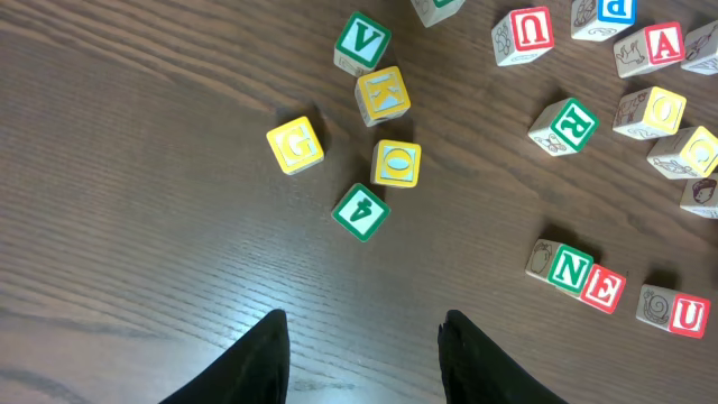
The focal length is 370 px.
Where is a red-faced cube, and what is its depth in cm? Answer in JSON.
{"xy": [691, 308], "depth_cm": 27.6}
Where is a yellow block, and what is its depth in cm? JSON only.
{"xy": [295, 145], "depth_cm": 24.4}
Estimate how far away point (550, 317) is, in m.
0.296
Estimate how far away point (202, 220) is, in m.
0.268
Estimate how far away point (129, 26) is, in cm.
25.9
